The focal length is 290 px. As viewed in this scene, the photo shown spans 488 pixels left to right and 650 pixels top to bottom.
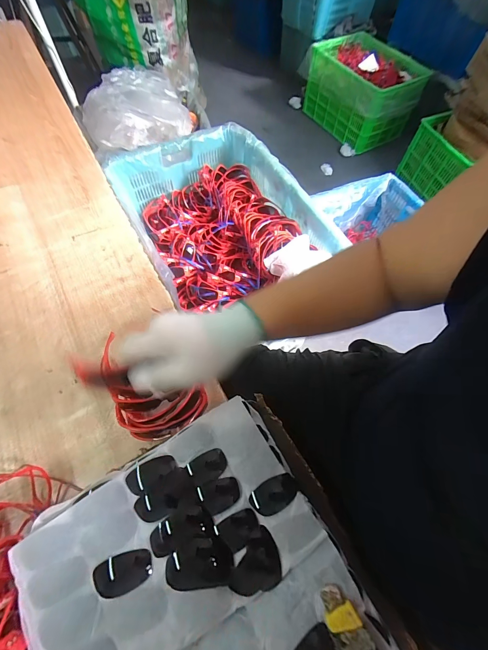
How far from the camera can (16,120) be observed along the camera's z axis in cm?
83.5

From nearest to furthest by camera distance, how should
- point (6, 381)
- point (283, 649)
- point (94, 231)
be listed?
point (283, 649), point (6, 381), point (94, 231)

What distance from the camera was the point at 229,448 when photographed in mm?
354

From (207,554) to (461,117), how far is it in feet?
7.107

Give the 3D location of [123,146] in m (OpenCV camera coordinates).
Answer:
(-0.585, -0.868, 1.420)

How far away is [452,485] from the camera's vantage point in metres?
0.298

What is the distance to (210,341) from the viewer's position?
28.3 centimetres

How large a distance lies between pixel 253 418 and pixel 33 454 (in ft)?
1.154

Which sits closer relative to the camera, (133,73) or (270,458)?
(270,458)

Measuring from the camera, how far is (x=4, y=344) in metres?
0.528

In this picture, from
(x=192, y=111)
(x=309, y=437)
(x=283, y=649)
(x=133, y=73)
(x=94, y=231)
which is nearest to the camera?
(x=283, y=649)

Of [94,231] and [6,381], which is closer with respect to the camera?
[6,381]

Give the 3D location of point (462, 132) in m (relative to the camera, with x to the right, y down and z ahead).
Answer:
(1.197, -1.055, 1.602)

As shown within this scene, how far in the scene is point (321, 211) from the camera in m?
1.346

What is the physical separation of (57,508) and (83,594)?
87 mm

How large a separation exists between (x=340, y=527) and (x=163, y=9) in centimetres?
222.2

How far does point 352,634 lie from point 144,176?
1052 millimetres

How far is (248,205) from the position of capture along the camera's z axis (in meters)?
0.900

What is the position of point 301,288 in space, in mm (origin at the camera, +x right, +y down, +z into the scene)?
(65, -42, 333)

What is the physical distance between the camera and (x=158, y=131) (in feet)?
4.759

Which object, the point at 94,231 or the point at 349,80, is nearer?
the point at 94,231

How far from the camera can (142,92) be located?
1506 mm

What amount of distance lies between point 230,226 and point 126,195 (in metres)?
0.339
